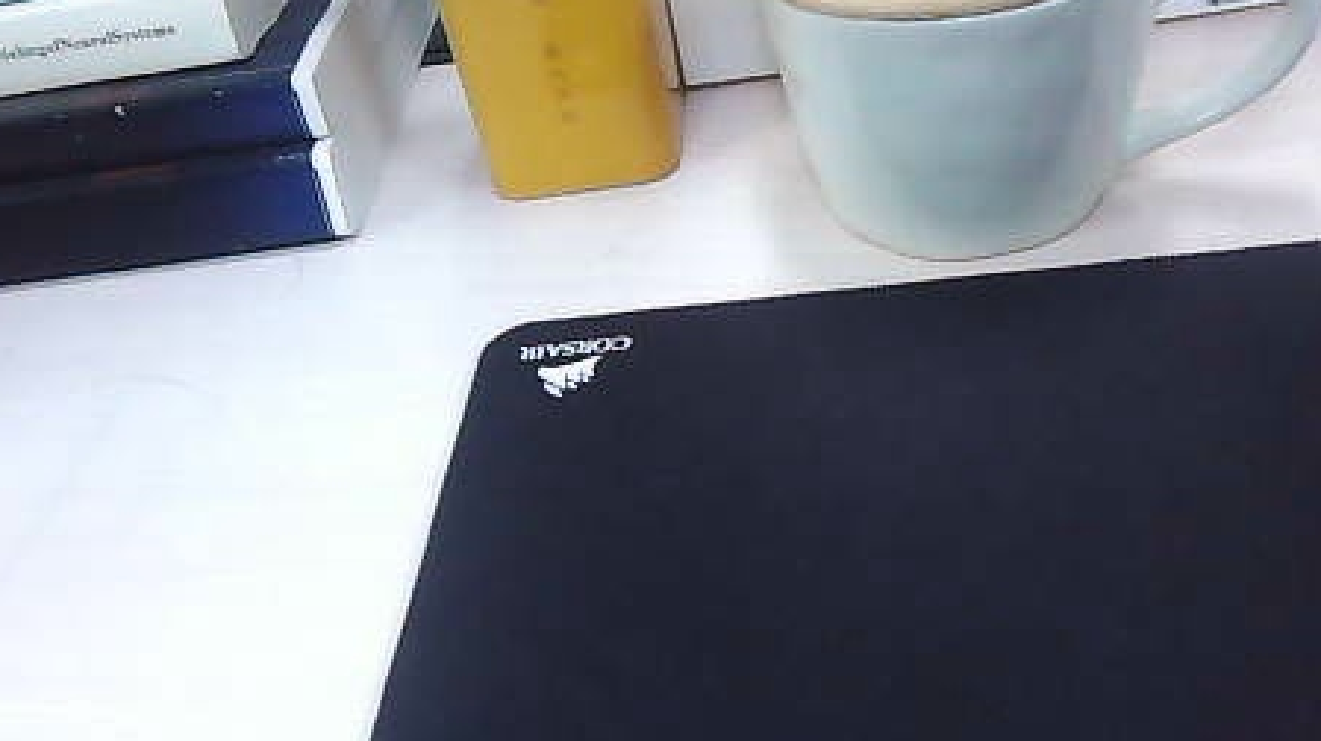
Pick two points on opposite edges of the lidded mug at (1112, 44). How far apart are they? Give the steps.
Physical span ≈ 13.0 cm
Endpoints: (774, 49), (1310, 42)
Span in the image = sqrt((1310 - 774)^2 + (49 - 42)^2) = 536 px
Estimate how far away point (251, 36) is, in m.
0.398
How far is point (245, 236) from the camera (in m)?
0.396
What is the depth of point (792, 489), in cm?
28.3
